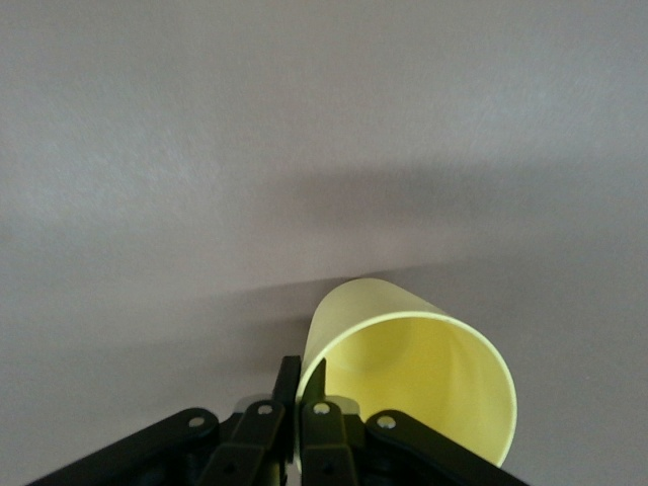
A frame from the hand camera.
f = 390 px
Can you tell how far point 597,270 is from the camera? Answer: 22.2 cm.
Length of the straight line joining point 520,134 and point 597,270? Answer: 9.2 cm.
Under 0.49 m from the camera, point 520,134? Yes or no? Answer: Yes.
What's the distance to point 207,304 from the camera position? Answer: 20.6 cm.
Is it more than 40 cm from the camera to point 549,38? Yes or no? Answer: No.
